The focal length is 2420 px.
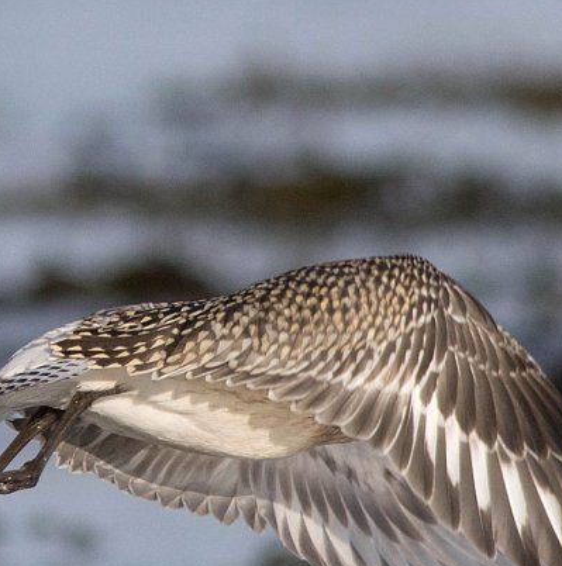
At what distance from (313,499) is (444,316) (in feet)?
2.36

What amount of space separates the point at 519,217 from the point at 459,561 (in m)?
9.42

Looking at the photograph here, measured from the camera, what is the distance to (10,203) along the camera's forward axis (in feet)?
50.0

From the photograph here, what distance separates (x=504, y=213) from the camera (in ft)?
50.2

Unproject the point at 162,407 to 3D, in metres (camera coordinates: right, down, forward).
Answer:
(-0.28, 0.30, 5.77)

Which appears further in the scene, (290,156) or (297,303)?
(290,156)

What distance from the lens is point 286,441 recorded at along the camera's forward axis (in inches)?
229

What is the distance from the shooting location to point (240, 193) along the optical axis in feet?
52.1

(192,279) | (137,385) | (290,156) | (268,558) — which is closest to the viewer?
(137,385)

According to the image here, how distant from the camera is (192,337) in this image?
19.0ft

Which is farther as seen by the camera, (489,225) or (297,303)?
(489,225)

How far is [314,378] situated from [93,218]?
9.68 metres

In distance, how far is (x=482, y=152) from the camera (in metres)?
17.0

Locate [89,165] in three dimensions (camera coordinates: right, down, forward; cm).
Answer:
(-128, -78, 1613)

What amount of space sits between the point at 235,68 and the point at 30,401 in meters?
13.0

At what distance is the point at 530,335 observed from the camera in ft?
39.3

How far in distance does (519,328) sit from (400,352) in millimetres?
6509

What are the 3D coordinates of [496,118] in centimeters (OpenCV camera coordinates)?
(162, -123, 1824)

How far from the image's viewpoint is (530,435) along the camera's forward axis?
5696 millimetres

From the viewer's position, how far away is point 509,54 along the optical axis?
1937cm

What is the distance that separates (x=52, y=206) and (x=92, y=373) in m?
9.74

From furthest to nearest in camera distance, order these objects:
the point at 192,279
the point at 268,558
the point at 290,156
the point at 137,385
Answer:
the point at 290,156 > the point at 192,279 > the point at 268,558 > the point at 137,385
